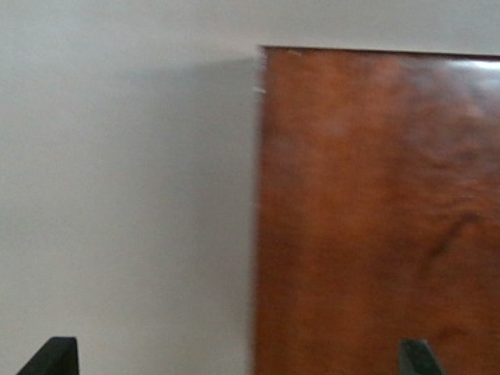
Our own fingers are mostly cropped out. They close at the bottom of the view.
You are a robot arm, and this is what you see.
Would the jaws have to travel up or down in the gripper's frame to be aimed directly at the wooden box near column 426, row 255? Down
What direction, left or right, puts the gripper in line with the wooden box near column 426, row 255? Right
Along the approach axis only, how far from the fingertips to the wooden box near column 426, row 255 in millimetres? 233 millimeters
